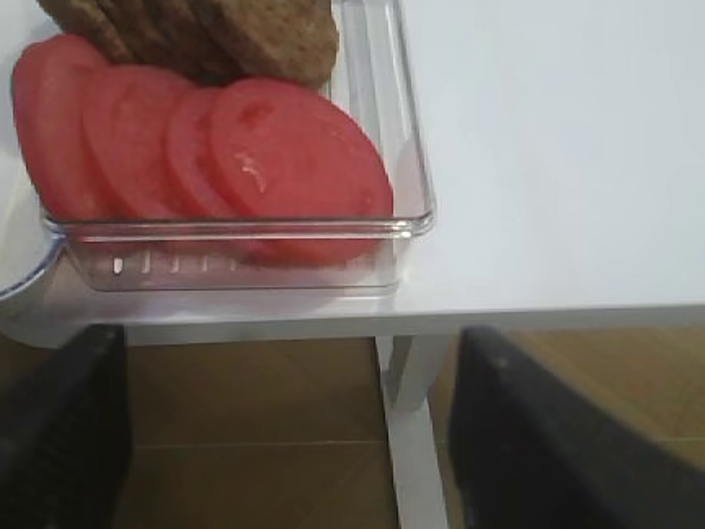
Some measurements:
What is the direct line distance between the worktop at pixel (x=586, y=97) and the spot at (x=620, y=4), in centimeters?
7.4
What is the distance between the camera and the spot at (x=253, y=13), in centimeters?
31.5
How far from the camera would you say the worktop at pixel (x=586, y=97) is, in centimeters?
37.6
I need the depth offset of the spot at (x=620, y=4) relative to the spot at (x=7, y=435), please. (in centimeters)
33.1
